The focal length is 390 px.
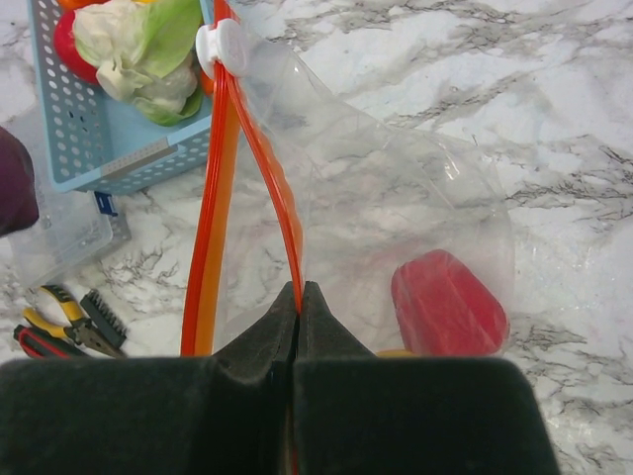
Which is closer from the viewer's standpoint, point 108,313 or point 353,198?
point 353,198

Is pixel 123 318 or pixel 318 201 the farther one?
pixel 123 318

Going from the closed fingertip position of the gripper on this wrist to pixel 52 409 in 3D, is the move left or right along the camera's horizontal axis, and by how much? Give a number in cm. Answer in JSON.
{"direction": "left", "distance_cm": 1.6}

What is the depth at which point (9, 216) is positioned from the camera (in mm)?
198

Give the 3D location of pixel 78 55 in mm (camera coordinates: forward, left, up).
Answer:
(406, 254, 194)

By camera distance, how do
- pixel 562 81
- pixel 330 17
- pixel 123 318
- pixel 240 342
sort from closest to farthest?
pixel 240 342 → pixel 562 81 → pixel 330 17 → pixel 123 318

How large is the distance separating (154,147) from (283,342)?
31.4 centimetres

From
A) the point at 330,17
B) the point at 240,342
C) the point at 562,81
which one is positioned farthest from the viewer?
the point at 330,17

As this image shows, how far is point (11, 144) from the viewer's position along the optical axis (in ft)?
0.66

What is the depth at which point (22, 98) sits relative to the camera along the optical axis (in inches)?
21.15

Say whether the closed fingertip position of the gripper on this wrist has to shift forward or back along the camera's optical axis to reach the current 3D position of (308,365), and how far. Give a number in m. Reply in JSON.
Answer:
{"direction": "back", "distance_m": 0.115}

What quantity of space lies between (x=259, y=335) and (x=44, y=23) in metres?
0.52

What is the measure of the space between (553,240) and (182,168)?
366 millimetres

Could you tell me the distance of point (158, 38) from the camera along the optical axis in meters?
0.34

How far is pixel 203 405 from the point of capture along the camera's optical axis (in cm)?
3.6

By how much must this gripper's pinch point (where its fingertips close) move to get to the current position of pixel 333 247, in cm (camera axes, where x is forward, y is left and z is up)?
(22.3, -2.0, 1.2)

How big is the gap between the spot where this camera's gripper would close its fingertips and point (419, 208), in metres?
0.23

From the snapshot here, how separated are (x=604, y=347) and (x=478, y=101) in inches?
8.88

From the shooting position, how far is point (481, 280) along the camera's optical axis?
0.33 metres

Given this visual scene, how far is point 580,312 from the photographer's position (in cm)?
30.3

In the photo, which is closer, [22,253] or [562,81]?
[562,81]

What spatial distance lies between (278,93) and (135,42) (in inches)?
5.40

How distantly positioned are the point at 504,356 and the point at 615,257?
0.376ft

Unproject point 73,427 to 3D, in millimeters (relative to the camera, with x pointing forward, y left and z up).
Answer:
(30, 19, -15)

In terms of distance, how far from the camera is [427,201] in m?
0.35

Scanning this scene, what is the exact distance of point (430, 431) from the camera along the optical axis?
0.098ft

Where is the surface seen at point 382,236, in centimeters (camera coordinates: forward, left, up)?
(35.9, -5.8, 0.3)
